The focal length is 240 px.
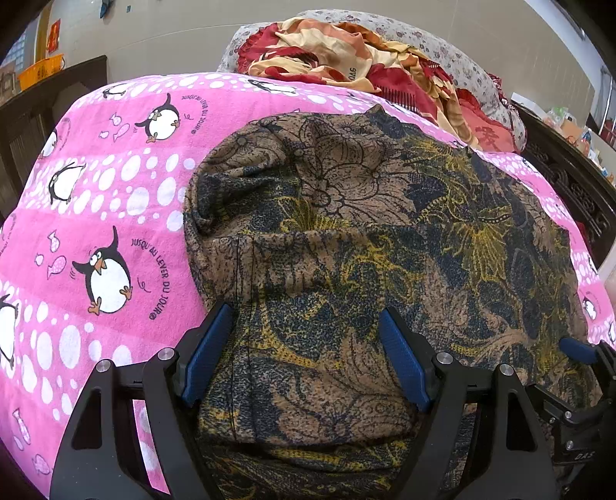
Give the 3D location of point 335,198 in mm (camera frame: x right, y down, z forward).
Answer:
(20, -37, 159)

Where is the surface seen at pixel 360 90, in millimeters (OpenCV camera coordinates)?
(91, -266, 318)

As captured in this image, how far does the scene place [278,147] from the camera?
14.5 cm

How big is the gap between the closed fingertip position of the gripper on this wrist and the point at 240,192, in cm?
7.9

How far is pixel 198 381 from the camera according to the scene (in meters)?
0.07

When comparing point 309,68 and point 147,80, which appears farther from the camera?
point 309,68

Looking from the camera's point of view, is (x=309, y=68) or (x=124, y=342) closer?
(x=124, y=342)

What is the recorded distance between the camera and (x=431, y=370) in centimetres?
6.5

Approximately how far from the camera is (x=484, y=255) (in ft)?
0.43

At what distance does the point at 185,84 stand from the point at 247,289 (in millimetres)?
211

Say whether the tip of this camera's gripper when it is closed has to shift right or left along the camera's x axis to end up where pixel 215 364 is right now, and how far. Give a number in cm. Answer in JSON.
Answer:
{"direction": "left", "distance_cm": 3.7}

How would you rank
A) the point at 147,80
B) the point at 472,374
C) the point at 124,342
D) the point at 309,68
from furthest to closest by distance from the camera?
the point at 309,68, the point at 147,80, the point at 124,342, the point at 472,374

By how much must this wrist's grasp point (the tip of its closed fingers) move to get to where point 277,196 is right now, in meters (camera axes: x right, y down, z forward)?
(-0.016, -0.067, 0.003)

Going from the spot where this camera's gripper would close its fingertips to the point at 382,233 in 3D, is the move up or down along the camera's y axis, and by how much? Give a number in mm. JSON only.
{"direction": "up", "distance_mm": 46}

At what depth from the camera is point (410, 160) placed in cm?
17.0

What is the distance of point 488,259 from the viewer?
5.16 inches

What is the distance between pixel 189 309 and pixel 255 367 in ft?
0.16

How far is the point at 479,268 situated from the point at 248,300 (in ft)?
0.48

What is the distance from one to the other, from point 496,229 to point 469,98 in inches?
34.53

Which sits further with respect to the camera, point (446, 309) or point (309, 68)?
point (309, 68)

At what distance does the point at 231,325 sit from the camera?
0.10 metres

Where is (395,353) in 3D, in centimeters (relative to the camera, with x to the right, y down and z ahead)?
(3.7, 4.2, 8.7)

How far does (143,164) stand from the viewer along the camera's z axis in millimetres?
143

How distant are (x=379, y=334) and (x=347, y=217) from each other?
0.258 feet

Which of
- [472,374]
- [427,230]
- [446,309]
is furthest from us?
[427,230]

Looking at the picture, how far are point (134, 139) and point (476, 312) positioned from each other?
288 mm

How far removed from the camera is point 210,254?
111 mm
